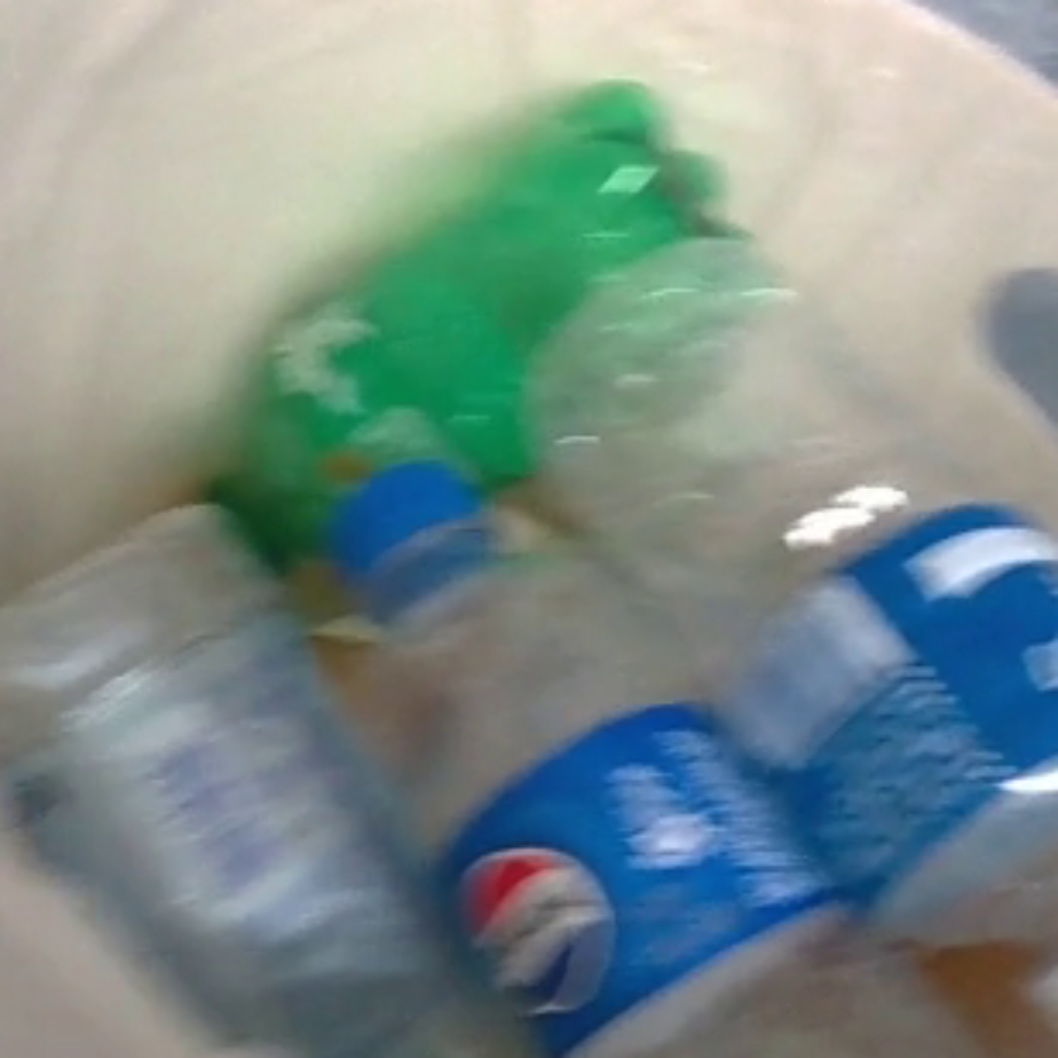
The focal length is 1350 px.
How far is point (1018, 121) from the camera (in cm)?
26.8
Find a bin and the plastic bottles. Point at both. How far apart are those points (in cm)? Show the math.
Bin: pixel (15, 238), depth ≈ 22.8 cm
Plastic bottles: pixel (650, 891), depth ≈ 20.6 cm
Gap across the image ≈ 14.9 cm
Depth gap = 22.8 - 20.6 = 2.2 cm
Total distance = √(gap across the image² + depth gap²) = √(14.9² + 2.2²) = 15.1 cm
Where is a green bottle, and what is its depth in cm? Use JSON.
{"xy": [462, 324], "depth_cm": 28.5}
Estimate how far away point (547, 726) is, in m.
0.23
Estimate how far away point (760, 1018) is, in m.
0.21
